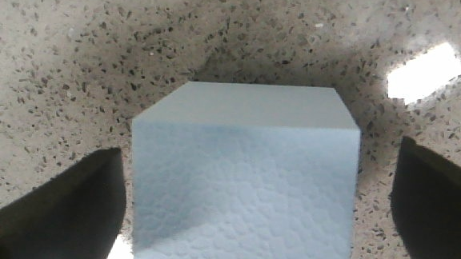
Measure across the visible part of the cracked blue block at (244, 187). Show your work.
Physical size: about 5.7 cm
Endpoints: (134, 187), (354, 187)
Size in the image = 354 - 134 = 220 px
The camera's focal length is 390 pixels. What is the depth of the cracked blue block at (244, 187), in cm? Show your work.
Distance from the camera = focal length * physical size / size in the image = 390 * 5.7 / 220 = 10.1 cm
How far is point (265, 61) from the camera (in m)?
0.158
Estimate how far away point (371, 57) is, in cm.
15.4
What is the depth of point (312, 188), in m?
0.100
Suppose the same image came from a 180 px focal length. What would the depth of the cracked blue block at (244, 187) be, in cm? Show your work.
Distance from the camera = focal length * physical size / size in the image = 180 * 5.7 / 220 = 4.7 cm
